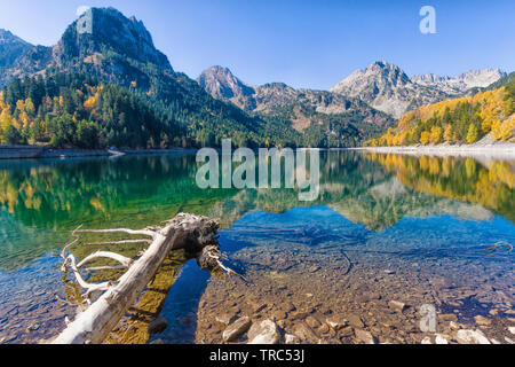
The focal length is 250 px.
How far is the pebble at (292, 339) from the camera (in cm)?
562.5
